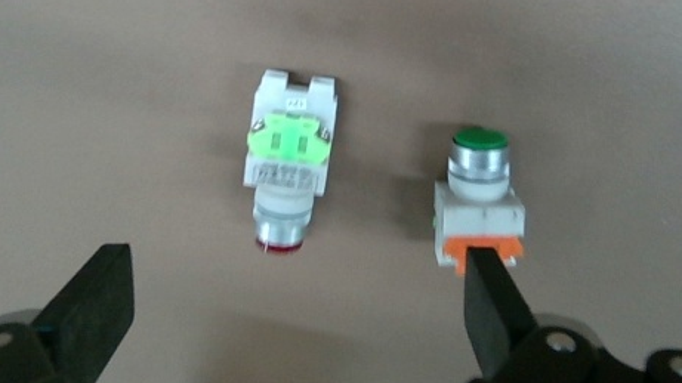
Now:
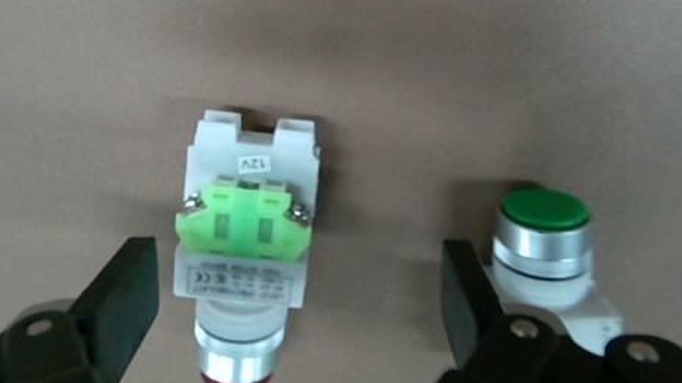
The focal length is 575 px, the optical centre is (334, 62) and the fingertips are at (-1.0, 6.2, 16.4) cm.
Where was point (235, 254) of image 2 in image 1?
[283, 158]
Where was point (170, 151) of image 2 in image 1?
[240, 96]
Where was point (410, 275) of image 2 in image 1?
[394, 184]
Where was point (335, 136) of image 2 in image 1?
[347, 90]
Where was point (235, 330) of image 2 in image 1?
[281, 209]
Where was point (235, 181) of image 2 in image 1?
[285, 113]
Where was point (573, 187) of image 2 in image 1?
[502, 128]
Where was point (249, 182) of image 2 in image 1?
[293, 114]
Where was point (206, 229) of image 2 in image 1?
[266, 142]
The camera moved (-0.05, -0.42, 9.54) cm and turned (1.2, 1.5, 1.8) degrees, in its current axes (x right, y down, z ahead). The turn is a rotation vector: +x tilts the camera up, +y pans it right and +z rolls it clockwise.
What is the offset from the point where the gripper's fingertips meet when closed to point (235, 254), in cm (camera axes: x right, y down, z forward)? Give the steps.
Match in image 1: (283, 158)
Lens distortion: small
Corrected for the turn = (283, 158) rotated by (-1.2, -1.5, -1.8) degrees = (271, 172)
Shift in y = 172 − 254 = -82 px
Pixels from centre = 172 − 62 = 110 px
Depth = (focal length × move down − pixels from centre × move ahead) ÷ shift = (575 × (-0.42) − 110 × 9.54) ÷ (-82) = (-241.5 − 1049.4) ÷ (-82) = -1290.9 ÷ (-82) = 15.7 cm
Right of the camera = (x − centre x) × depth ÷ focal length = (235 − 334) × 15.7 ÷ 575 = -2.7 cm
Down from the camera = (y − centre y) × depth ÷ focal length = (254 − 62) × 15.7 ÷ 575 = 5.2 cm
Offset = (right, down, depth) − fingertips = (-2.7, 5.2, 15.7) − (-1.0, 6.2, 16.4) = (-1.7, -1.0, -0.7) cm
If I closed now, would that point be between the fingertips? maybe
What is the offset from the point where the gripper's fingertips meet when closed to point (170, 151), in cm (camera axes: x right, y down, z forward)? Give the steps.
Match in image 1: (240, 96)
Lens distortion: small
Corrected for the turn = (240, 96) rotated by (-1.2, -1.5, -1.8) degrees = (226, 111)
Shift in x = 226 − 170 = 56 px
Pixels from centre = 226 − 334 = -108 px
Depth = (focal length × move right − pixels from centre × move ahead) ÷ shift = (575 × (-0.05) − (-108) × 9.54) ÷ 56 = (-28.75 − (-1030.32)) ÷ 56 = 1001.57 ÷ 56 = 17.9 cm
Right of the camera = (x − centre x) × depth ÷ focal length = (170 − 334) × 17.9 ÷ 575 = -5.1 cm
Down from the camera = (y − centre y) × depth ÷ focal length = (151 − 62) × 17.9 ÷ 575 = 2.8 cm
Offset = (right, down, depth) − fingertips = (-5.1, 2.8, 17.9) − (-1.0, 6.2, 16.4) = (-4.1, -3.4, 1.5) cm
If I closed now, would that point be between the fingertips? no
